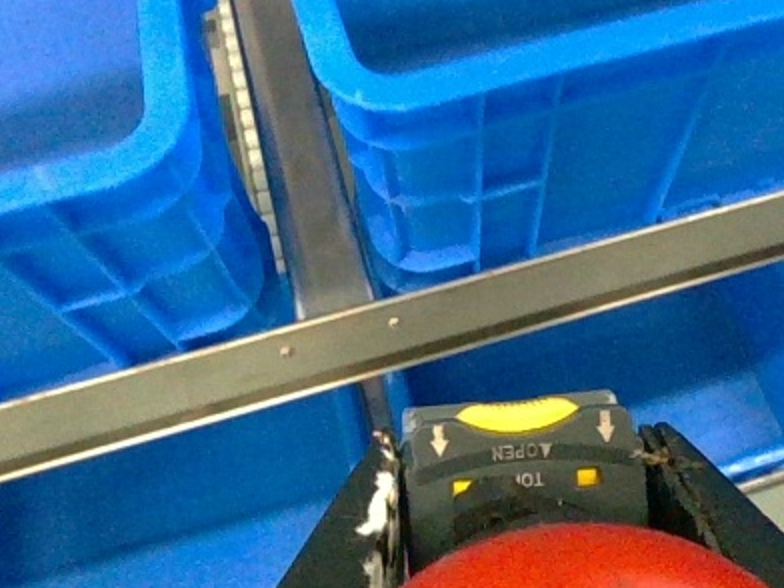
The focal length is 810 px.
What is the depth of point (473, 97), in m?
0.266
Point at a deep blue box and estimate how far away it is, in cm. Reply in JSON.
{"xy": [617, 3], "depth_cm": 49.9}
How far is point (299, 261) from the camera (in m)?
0.396
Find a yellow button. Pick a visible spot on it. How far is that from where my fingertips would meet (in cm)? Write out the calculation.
Where the fingertips would meet: at (525, 459), depth ≈ 10.0 cm
Yellow button: at (531, 415), depth ≈ 9.2 cm
Forward = object depth - fingertip depth = 9.2 - 10.0 = -0.8 cm
Right of the fingertips ≈ 0.0 cm
Down from the fingertips ≈ -0.7 cm
Total distance = sqrt(forward^2 + right^2 + down^2) = sqrt((-0.8)^2 + 0.0^2 + (-0.7)^2) = 1.1 cm
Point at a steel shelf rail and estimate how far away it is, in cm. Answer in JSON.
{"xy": [359, 339], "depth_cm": 41.3}
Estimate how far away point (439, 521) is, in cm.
8.3
